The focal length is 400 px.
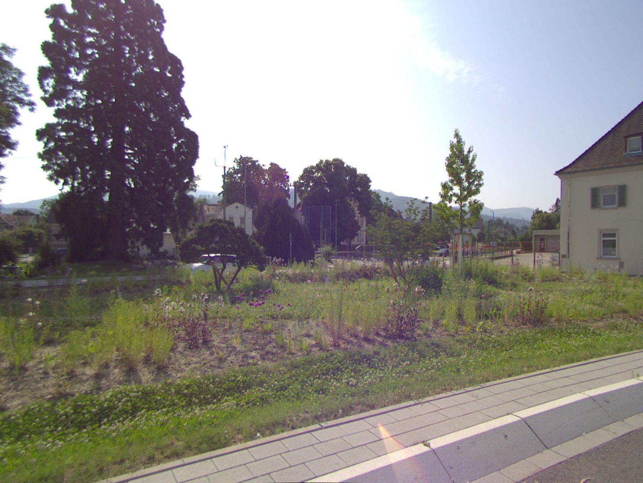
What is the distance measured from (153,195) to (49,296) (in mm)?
29344

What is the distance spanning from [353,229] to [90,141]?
2184 inches

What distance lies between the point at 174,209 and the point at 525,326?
34757mm

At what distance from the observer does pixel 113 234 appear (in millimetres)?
33523

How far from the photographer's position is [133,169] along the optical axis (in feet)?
103

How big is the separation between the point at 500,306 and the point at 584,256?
32992 millimetres

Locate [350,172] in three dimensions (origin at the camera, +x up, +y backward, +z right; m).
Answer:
(13.23, -79.47, 5.78)

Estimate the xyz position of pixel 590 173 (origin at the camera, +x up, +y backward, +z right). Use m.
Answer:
(5.58, -34.40, 23.00)

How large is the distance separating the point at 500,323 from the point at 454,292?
1.26 meters

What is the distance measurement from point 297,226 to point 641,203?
30423 mm

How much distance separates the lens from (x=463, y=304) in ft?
24.7

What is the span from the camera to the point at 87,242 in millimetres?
34183

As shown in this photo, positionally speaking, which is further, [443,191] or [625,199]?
[625,199]

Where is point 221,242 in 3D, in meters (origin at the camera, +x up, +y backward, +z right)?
(-0.04, -11.82, -3.02)

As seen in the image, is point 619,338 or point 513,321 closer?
point 619,338

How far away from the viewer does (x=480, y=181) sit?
16.7m

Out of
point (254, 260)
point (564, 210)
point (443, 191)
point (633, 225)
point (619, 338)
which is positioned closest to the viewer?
point (619, 338)

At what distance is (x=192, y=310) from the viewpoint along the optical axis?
773cm

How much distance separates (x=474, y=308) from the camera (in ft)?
28.4

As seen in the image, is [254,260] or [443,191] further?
[443,191]

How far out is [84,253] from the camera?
3389cm

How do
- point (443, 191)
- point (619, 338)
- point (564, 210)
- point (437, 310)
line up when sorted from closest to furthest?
point (619, 338) < point (437, 310) < point (443, 191) < point (564, 210)

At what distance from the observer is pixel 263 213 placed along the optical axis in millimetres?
43997
